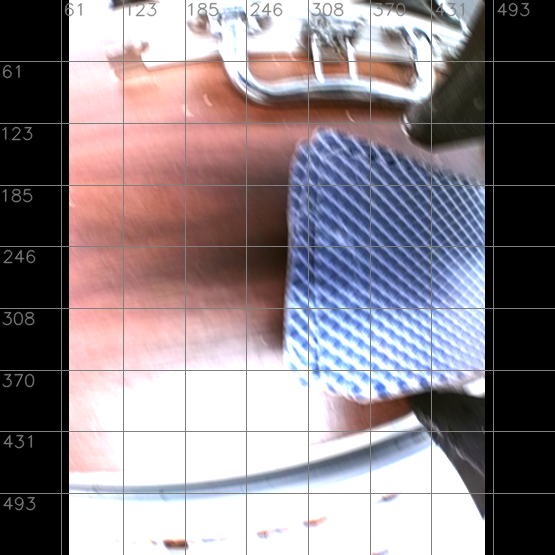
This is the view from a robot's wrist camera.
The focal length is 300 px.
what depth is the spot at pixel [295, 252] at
about 7.3 cm
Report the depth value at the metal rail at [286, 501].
about 8.0 cm
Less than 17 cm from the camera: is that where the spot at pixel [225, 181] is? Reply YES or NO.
YES
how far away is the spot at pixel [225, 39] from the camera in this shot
about 8.7 cm
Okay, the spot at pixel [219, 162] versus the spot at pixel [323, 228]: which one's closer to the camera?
the spot at pixel [323, 228]
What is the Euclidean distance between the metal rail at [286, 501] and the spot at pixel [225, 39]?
about 16.9 cm
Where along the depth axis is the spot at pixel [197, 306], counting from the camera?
about 9.0 cm
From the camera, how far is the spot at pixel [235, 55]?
about 9.0 cm
